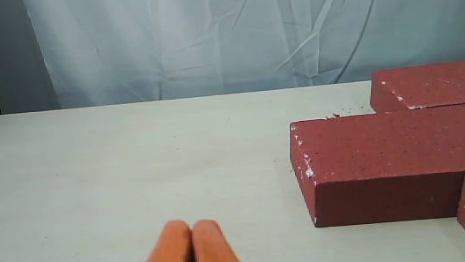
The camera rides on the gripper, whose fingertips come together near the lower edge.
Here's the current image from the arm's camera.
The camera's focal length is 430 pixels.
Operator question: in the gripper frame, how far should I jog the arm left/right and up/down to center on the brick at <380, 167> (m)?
right by 0.169m; down by 0.086m
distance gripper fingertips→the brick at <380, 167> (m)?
0.313m
